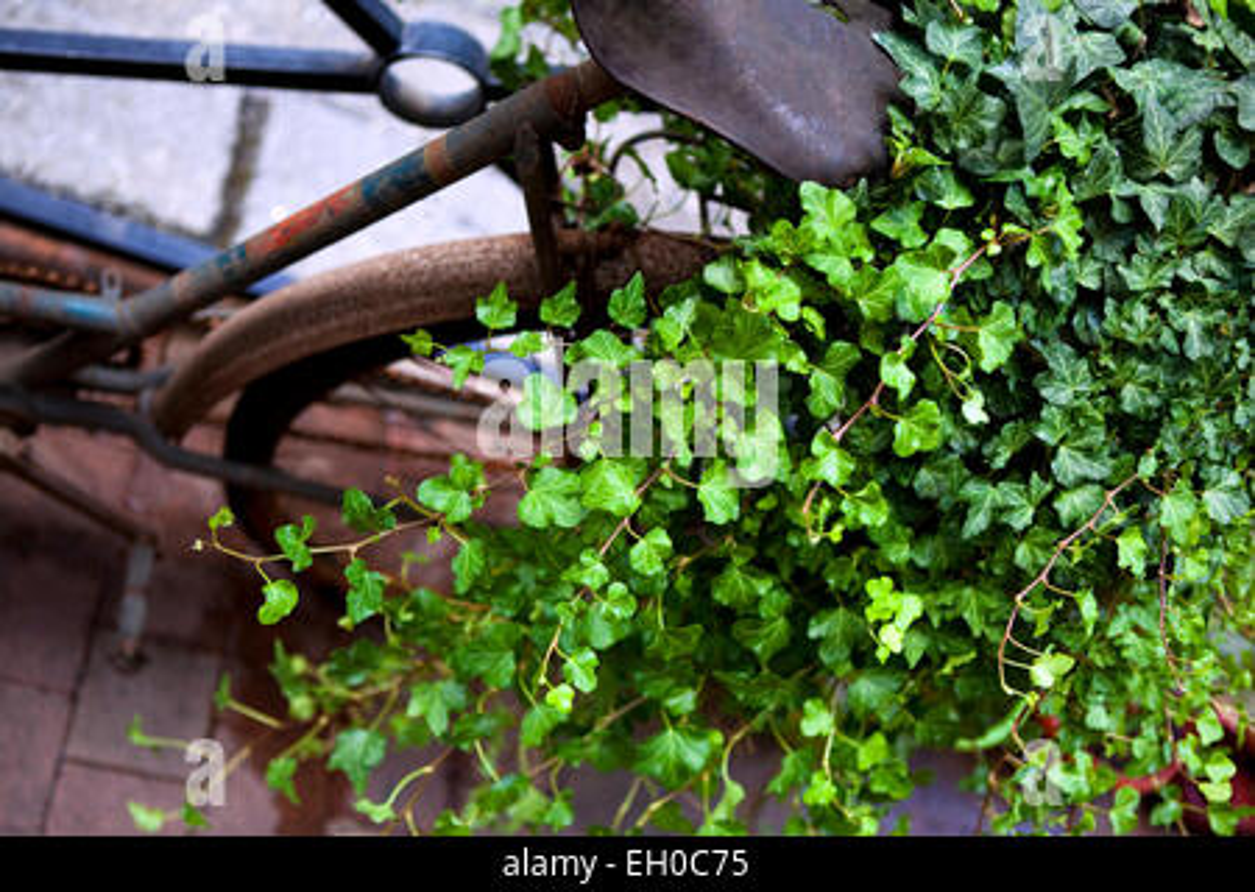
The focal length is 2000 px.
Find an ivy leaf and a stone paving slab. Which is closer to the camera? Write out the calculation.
Ivy leaf: at (913, 68), depth ≈ 143.4 cm
Stone paving slab: at (143, 698), depth ≈ 215.9 cm
Comparison: 143.4 < 215.9
Answer: ivy leaf
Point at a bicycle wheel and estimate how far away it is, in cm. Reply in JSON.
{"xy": [366, 374], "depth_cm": 201.4}
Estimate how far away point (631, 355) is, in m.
1.448
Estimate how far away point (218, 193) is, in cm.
266.1
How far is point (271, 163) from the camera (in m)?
2.711
